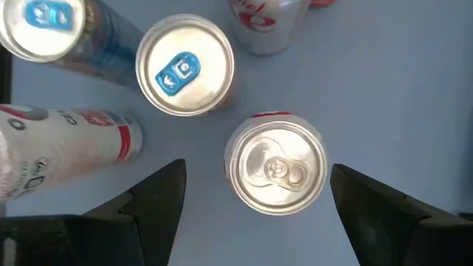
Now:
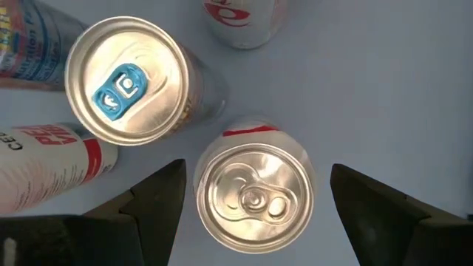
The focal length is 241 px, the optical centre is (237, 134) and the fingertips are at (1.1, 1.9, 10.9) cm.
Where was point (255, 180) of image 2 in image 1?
[278, 153]
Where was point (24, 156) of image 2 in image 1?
[77, 130]
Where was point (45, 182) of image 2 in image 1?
[89, 156]
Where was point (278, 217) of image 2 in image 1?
[296, 184]
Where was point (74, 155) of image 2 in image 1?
[110, 137]
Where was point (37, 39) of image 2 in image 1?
[106, 33]
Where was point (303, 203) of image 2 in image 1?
[317, 174]
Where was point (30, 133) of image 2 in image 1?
[80, 113]
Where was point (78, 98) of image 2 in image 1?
[143, 78]
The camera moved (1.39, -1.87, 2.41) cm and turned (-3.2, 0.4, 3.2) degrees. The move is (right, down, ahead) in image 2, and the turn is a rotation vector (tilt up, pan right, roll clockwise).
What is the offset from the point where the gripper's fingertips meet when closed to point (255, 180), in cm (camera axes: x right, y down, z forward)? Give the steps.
Same point in image 1: (278, 153)
Lens distortion: small
With the camera's turn undone = (278, 153) rotated by (3.2, -0.4, -3.2) degrees = (277, 137)
Shift in y = 137 − 180 = -43 px
Pixels from centre = 137 − 134 = 3 px
Depth = (focal length × move down − pixels from centre × move ahead) ÷ shift = (241 × (-1.87) − 3 × 2.41) ÷ (-43) = (-450.67 − 7.23) ÷ (-43) = -457.9 ÷ (-43) = 10.6 cm
Right of the camera = (x − centre x) × depth ÷ focal length = (255 − 237) × 10.6 ÷ 241 = 0.8 cm
Down from the camera = (y − centre y) × depth ÷ focal length = (180 − 134) × 10.6 ÷ 241 = 2.0 cm
From the fingertips = (right, down, depth) − fingertips = (0.8, 2.0, 10.6) − (1.1, 1.9, 10.9) = (-0.3, 0.1, -0.3) cm
Between the fingers? yes
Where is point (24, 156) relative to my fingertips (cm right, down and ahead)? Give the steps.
Same point in image 1: (77, 130)
Lens distortion: small
With the camera's turn undone = (77, 130) rotated by (3.2, -0.4, -3.2) degrees = (74, 126)
Shift in x = 74 − 24 = 50 px
Pixels from centre = 74 − 237 = -163 px
Depth = (focal length × move right − pixels from centre × move ahead) ÷ shift = (241 × 1.39 − (-163) × 2.41) ÷ 50 = (334.99 − (-392.83)) ÷ 50 = 727.82 ÷ 50 = 14.6 cm
Right of the camera ≈ -13.1 cm
Down from the camera ≈ 1.4 cm
From the fingertips = (right, down, depth) − fingertips = (-13.1, 1.4, 14.6) − (1.1, 1.9, 10.9) = (-14.2, -0.5, 3.7) cm
Between the fingers? no
